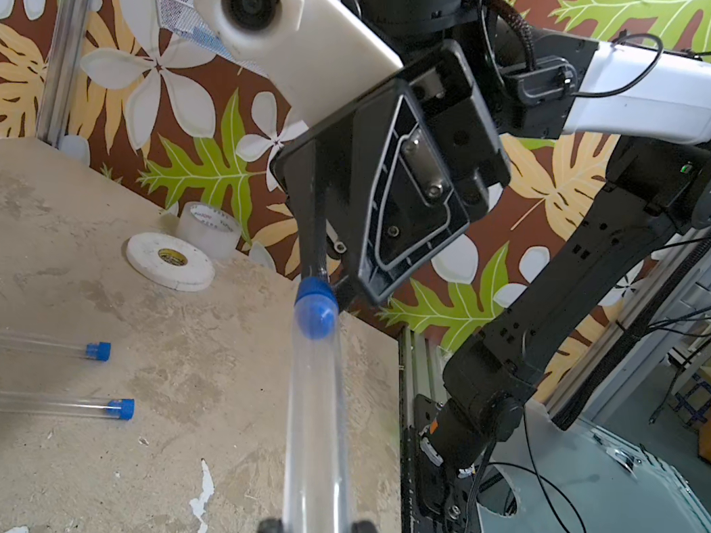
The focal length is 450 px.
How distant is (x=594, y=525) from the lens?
620 millimetres

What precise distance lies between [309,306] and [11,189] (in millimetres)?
625

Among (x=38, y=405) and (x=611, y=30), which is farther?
(x=611, y=30)

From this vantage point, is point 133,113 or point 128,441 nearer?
point 128,441

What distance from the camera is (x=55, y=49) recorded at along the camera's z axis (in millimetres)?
734

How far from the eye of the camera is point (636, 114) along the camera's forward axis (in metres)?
0.353

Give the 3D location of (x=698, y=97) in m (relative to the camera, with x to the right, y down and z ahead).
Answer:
(0.256, -0.118, 0.375)

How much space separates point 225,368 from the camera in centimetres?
49.8

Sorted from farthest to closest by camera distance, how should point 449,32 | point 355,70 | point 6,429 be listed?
point 6,429
point 449,32
point 355,70

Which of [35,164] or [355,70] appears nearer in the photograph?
[355,70]

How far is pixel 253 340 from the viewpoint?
0.568 m

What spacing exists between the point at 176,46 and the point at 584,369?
0.852 metres

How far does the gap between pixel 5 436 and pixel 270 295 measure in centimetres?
41.4

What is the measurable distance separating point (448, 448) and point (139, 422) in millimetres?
339

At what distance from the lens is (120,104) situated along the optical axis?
2.565 ft

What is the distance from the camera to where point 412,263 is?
0.595 ft

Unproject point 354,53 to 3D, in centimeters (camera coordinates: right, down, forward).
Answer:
(-0.1, -8.3, 19.5)

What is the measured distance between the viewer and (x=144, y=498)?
0.325 meters

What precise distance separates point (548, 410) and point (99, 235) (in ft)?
2.586

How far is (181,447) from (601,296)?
421 millimetres

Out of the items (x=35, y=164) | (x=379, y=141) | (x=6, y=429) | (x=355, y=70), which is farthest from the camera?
(x=35, y=164)

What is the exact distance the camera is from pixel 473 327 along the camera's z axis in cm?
83.2

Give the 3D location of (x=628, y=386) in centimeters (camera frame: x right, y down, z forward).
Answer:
(47.0, 19.8, 83.2)
